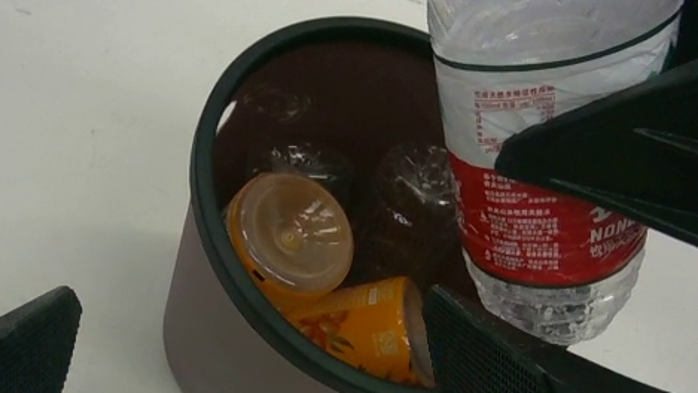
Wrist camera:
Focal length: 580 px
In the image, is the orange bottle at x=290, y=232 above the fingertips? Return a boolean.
True
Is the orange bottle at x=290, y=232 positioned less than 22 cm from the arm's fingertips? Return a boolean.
True
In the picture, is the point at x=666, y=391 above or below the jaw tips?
Below
